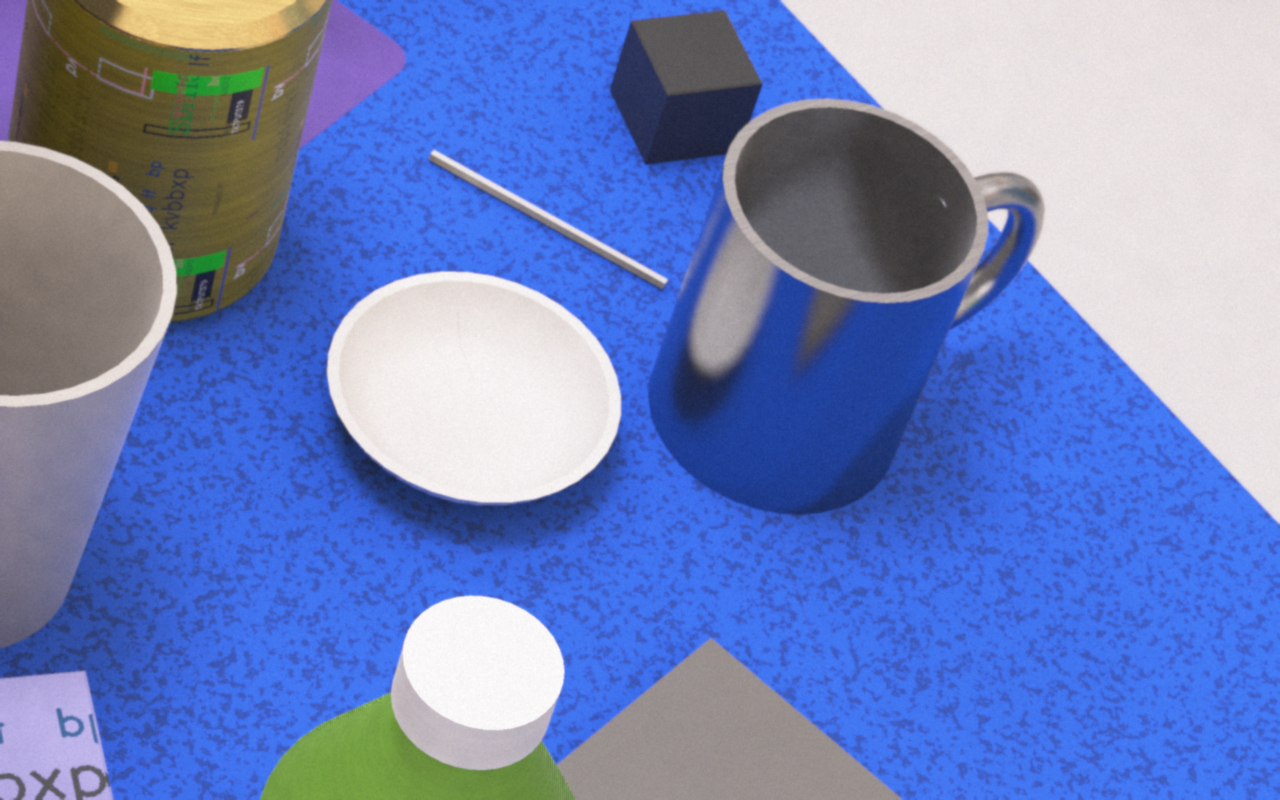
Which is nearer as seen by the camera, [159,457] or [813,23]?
[159,457]

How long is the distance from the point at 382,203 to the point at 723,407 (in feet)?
0.404

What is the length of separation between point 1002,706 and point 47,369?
0.257m

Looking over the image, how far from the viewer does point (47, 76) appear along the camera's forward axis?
947 mm

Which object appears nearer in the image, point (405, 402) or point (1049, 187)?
point (405, 402)

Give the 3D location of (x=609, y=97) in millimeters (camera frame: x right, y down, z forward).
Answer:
(-9, -86, 1093)

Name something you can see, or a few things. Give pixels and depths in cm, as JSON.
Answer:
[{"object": "bowl", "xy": [473, 388], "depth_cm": 100.7}, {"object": "block", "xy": [684, 86], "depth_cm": 106.0}]

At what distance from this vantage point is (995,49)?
224.8 cm

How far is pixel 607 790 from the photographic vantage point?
3.050ft

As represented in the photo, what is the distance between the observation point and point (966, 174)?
98.1cm

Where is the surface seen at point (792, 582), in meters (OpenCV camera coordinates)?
(0.039, 0.047, 0.994)

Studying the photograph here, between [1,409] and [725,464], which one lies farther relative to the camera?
[725,464]

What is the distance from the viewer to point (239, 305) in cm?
101.3

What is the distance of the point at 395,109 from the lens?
1071mm

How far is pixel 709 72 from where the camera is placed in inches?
41.97

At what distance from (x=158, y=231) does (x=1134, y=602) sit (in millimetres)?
293

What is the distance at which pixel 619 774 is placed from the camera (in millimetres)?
933

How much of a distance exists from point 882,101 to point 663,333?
1176mm
